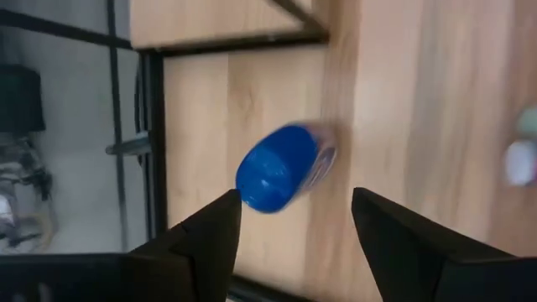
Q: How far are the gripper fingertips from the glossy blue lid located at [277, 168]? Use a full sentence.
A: Distance from the claw tips to the glossy blue lid located at [277, 168] is estimated at 2.2 inches.
